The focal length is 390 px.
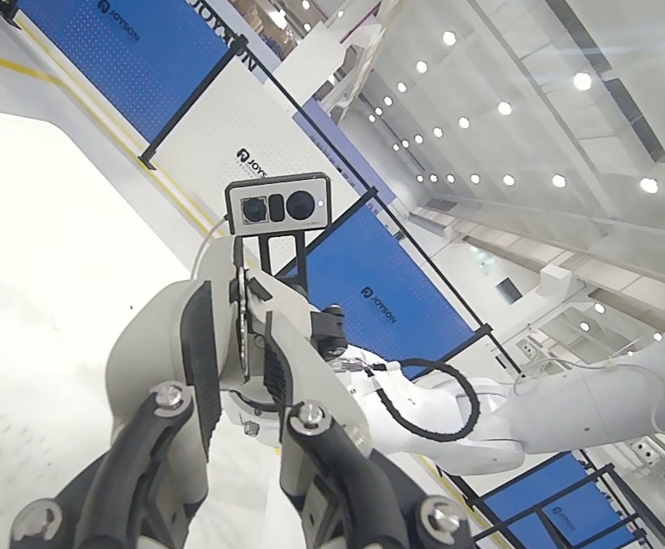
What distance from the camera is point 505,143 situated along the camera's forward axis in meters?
6.91

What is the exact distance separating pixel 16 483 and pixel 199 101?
9.973 ft

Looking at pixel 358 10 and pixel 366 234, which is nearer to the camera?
pixel 366 234

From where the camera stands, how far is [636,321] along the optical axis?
6.24 meters

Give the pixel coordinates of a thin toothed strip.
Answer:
(243, 336)

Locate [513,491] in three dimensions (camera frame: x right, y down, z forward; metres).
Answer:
(1.880, 2.230, 4.101)

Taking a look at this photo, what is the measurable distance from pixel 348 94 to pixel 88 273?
7.61 metres

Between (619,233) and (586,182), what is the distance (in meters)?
0.92

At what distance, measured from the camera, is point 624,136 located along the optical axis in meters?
5.94

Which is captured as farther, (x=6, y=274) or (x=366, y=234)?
(x=366, y=234)

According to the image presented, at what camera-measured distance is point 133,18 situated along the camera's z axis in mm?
2589

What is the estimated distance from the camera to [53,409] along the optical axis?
255mm

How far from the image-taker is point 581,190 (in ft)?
22.77

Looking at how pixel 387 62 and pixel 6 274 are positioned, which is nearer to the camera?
pixel 6 274

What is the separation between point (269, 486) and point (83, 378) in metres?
0.27

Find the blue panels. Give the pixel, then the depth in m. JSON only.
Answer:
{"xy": [127, 55], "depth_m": 2.653}

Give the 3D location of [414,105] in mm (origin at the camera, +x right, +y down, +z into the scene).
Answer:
(1347, -2854, 7309)

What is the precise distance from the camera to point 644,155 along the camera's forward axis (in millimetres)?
5938

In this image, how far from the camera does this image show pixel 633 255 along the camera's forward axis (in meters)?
6.47
